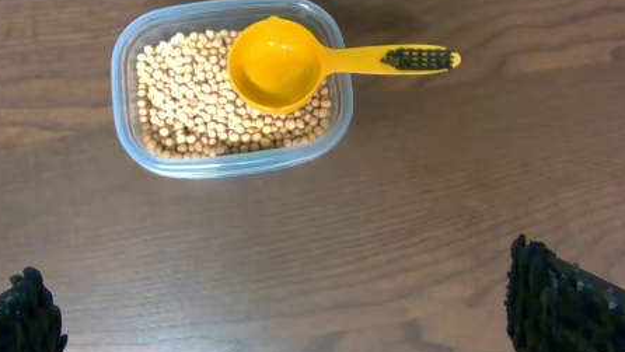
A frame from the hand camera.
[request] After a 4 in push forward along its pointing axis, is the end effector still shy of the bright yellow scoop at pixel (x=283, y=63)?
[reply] yes
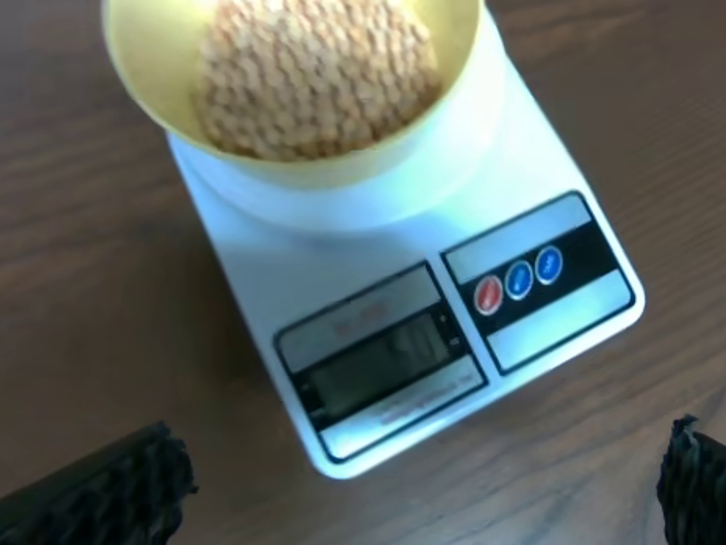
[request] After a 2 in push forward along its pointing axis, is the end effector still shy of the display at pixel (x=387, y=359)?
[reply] yes
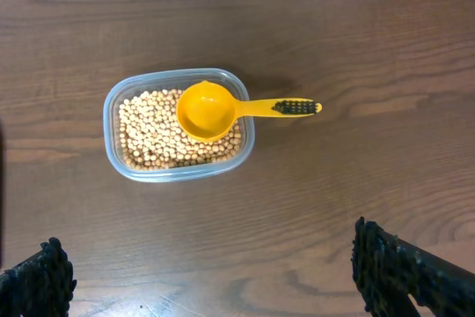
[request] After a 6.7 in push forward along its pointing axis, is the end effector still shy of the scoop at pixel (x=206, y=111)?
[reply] yes
